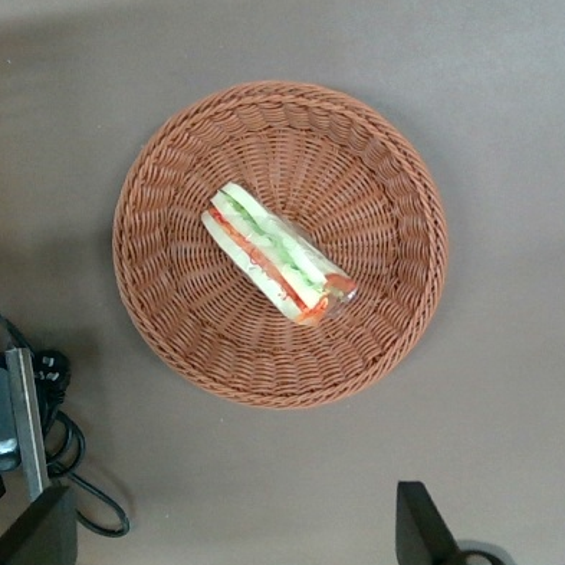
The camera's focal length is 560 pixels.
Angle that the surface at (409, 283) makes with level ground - 58 degrees
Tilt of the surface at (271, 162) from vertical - 88 degrees
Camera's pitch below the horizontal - 75 degrees
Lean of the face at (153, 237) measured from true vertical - 34 degrees
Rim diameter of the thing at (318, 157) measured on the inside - 27.3 cm
